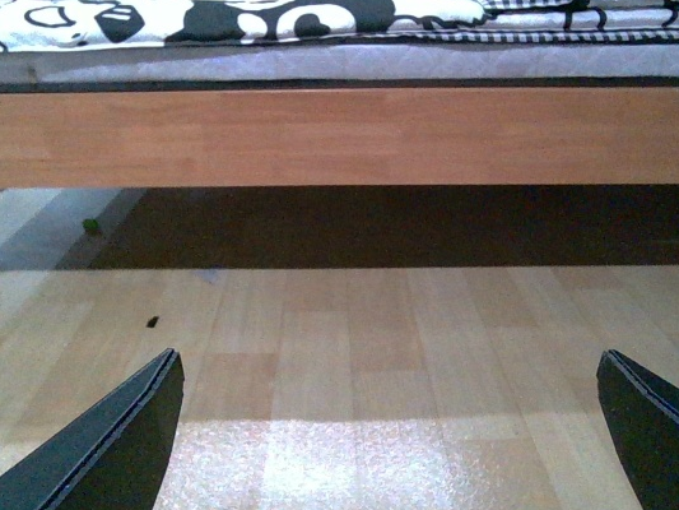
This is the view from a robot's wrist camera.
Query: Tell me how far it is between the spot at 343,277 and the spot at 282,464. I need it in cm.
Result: 46.8 cm.
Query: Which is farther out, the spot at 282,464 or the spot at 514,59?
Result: The spot at 514,59.
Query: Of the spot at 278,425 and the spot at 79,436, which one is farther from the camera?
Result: The spot at 278,425.
